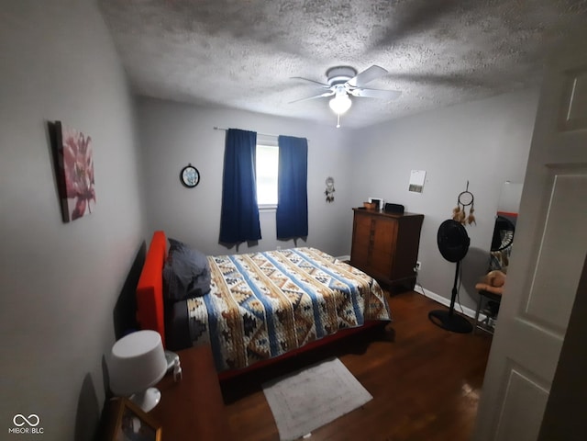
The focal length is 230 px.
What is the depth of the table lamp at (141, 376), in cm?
87.1
